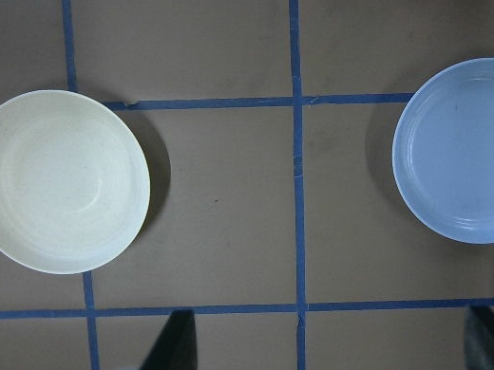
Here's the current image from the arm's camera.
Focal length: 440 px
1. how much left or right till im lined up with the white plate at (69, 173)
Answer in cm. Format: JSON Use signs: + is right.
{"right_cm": -26.4}
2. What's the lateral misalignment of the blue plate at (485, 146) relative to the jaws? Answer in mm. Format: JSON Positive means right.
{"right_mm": 200}
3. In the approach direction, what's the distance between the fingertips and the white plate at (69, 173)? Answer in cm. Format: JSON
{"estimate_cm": 33.5}
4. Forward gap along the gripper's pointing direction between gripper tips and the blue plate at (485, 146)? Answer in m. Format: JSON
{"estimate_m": 0.338}
